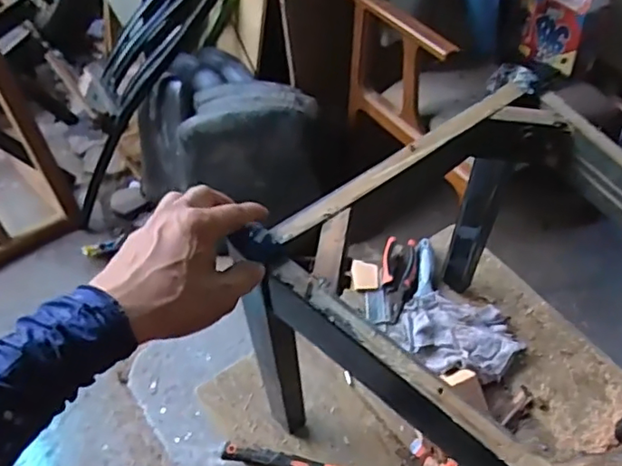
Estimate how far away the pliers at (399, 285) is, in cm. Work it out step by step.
Edges: (393, 237), (391, 324)
Actual size across the line of sight ≈ 15.0 cm
Size in pixels = √((393 − 391)² + (324 − 237)²) = 87 px
Focal length ≈ 580 px
Distance from the camera = focal length × actual size ÷ size in pixels = 580 × 15.0 ÷ 87 = 100.0 cm
